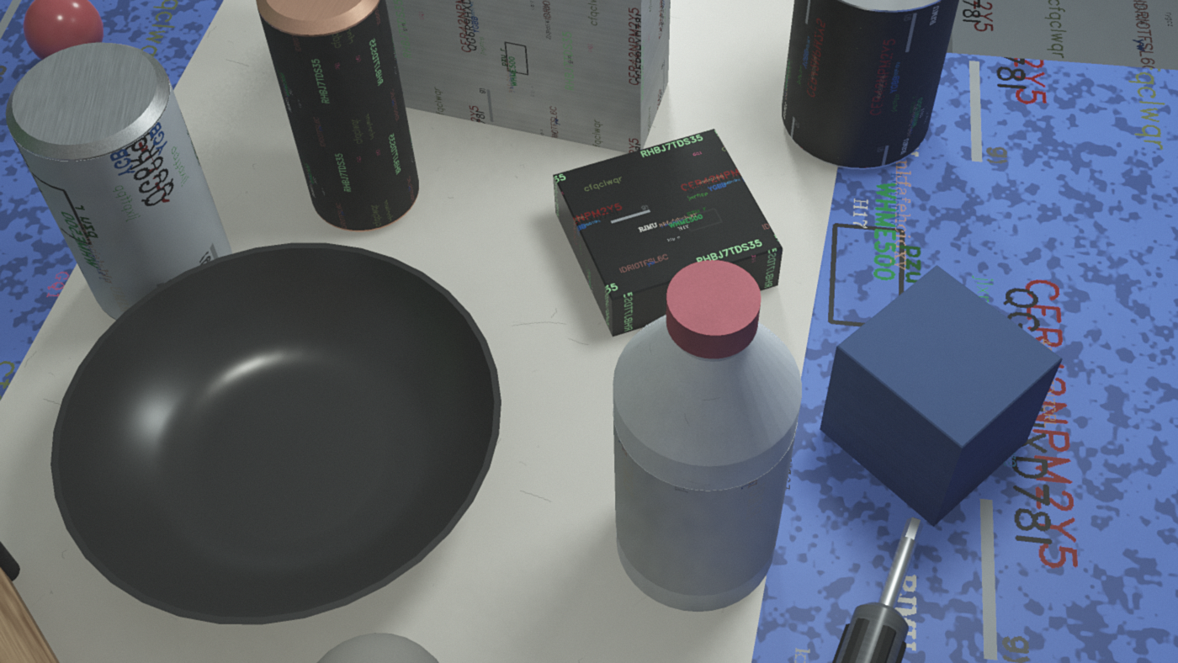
[request] Which of the ball at x=61, y=25 or the bottle at x=703, y=442 is the shorter distance from the camera?
A: the ball
B: the bottle
[reply] B
[request] What is the distance between pixel x=769, y=503 and the bottle at x=703, y=442, measured point to point?
A: 0.06 meters
B: 0.09 meters
[reply] A
[request] Which of these is closer to the viewer: the block at x=936, y=393 or pixel x=656, y=34?
A: the block at x=936, y=393
B: pixel x=656, y=34
[reply] A
[request] the can at x=116, y=169 further than 1 meter from cam
A: Yes
B: No
[reply] B
[request] From the camera's viewpoint, is pixel x=756, y=554 closer in than pixel x=979, y=134?
A: No
B: Yes
[reply] B
